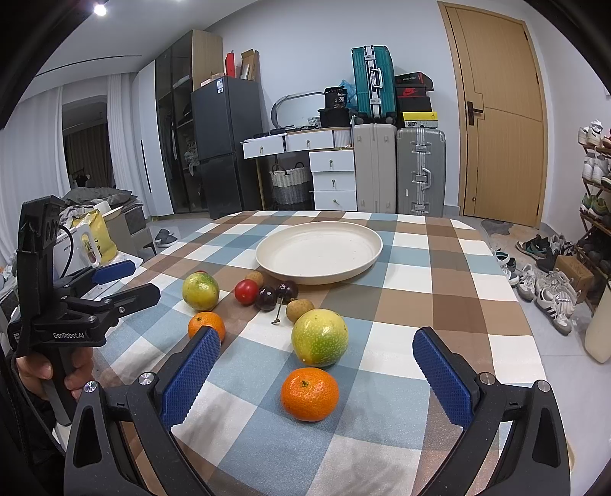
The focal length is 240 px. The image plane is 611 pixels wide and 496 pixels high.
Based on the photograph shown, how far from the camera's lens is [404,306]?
0.251 m

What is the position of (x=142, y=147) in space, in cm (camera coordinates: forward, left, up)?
(226.3, 240.6, 161.7)

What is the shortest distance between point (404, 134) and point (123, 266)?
5.282 ft

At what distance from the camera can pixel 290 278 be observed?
11.21 inches

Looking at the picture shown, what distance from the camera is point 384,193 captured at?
157.9 cm

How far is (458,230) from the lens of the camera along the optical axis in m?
0.426

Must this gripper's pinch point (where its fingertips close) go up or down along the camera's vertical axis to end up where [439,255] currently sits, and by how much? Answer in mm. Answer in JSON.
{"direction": "up", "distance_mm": 50}

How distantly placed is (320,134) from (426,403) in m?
1.745

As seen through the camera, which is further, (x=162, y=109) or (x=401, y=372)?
(x=162, y=109)

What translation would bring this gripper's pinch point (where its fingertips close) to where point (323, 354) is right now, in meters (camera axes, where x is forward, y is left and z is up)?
(0.039, -0.004, -0.032)

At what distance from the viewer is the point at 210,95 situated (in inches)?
62.16

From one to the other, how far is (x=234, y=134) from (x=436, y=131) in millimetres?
1640

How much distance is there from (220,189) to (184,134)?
0.888 metres

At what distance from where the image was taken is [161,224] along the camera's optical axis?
257.6 cm

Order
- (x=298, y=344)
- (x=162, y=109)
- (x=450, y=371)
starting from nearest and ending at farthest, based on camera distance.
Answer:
(x=450, y=371)
(x=298, y=344)
(x=162, y=109)

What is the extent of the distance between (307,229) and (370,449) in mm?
377

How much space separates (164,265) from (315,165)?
4.878ft

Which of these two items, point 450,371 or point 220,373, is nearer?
point 450,371

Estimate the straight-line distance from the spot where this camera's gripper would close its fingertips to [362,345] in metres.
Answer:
0.100

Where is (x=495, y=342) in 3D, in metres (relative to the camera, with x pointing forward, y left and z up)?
(0.176, -0.181, -0.079)

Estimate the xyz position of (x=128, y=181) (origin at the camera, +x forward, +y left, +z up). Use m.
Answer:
(2.386, 2.702, 1.184)

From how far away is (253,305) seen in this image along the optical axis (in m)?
0.280

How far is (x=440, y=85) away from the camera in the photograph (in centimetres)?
132.8

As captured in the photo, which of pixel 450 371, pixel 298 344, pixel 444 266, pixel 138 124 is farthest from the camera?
pixel 138 124

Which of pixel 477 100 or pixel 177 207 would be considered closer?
pixel 477 100

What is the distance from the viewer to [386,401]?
15.4 cm

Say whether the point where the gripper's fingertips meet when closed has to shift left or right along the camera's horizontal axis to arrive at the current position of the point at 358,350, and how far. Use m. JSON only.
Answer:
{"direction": "right", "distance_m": 0.037}
